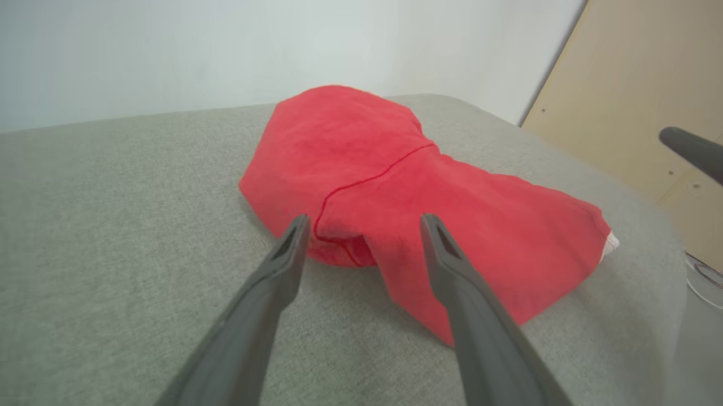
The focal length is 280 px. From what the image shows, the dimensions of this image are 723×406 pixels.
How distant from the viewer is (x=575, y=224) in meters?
0.244

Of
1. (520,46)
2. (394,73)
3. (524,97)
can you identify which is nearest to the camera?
(394,73)

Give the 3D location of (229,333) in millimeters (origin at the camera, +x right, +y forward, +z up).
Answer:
(-31, 63, -27)

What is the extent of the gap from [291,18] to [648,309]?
62.2 cm

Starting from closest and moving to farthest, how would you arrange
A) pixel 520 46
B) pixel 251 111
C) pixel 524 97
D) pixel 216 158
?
pixel 216 158
pixel 251 111
pixel 520 46
pixel 524 97

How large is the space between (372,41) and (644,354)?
0.655 m

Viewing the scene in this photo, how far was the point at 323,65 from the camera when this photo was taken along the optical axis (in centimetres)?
55.7

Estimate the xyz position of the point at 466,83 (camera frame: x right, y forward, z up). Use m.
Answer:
(0.327, 0.845, 0.420)

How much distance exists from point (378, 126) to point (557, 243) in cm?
18.3

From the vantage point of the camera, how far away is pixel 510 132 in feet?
1.488

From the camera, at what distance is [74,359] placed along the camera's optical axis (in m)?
0.107

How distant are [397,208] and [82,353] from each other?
0.515 feet

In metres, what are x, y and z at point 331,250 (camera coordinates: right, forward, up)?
(-0.016, 0.139, -0.017)

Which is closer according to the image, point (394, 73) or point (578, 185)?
point (578, 185)

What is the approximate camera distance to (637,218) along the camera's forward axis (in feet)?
1.064

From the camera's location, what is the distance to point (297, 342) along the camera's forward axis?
0.444 feet

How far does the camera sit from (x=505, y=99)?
1.019 m

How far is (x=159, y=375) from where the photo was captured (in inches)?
4.38

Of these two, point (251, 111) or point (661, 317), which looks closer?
point (661, 317)

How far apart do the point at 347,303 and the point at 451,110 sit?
43.9cm

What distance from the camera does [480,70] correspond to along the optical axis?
0.847m

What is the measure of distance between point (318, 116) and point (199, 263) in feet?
0.396

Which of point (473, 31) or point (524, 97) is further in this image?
point (524, 97)
